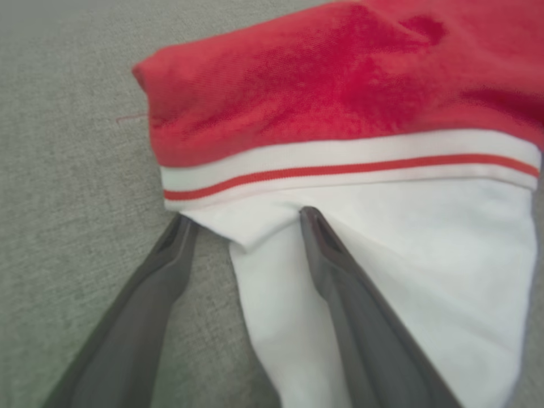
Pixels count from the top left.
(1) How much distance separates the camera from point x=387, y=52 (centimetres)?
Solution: 11.0 cm.
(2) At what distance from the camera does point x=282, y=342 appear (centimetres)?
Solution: 8.2 cm.
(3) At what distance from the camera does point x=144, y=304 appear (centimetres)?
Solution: 6.5 cm.
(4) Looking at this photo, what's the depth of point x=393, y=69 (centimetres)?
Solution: 10.6 cm.
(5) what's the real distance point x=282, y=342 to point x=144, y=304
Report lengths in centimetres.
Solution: 4.1 cm.
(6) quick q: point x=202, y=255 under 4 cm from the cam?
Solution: No.
